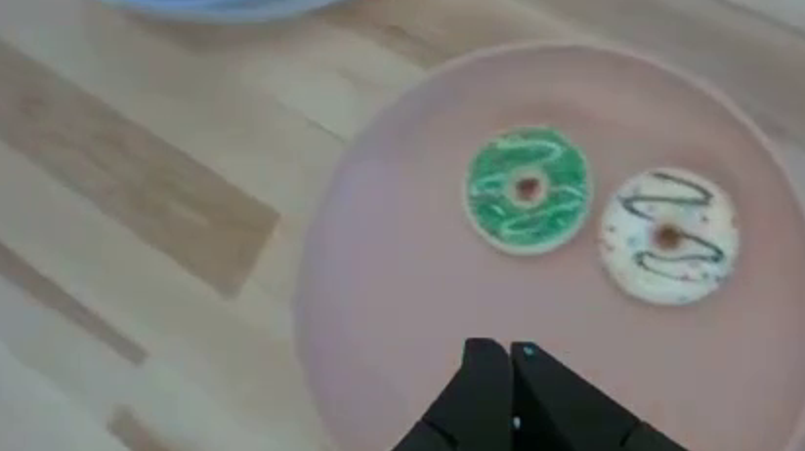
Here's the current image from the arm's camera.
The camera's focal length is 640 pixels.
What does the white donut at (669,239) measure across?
Approximately 1.8 in
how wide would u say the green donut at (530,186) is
Approximately 1.9 in
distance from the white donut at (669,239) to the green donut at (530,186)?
Approximately 2.1 in
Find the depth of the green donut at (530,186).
Approximately 9.4 in
